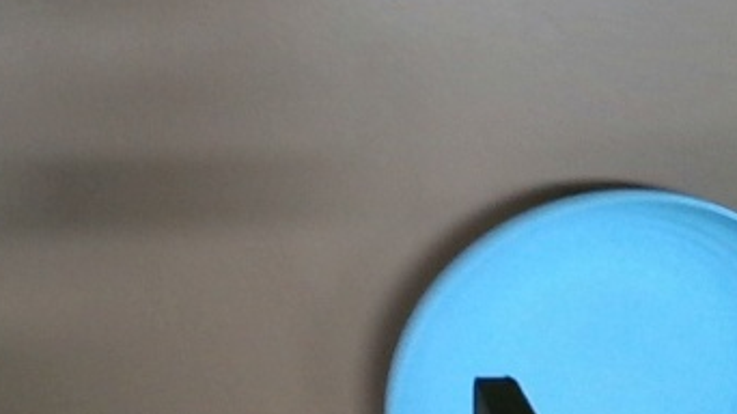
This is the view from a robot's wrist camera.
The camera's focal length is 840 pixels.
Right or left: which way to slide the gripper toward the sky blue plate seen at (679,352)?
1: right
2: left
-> 1
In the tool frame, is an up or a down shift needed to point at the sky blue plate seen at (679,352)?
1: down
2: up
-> 1
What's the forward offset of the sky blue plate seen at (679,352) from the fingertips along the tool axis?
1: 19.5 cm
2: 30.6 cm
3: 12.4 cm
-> 1
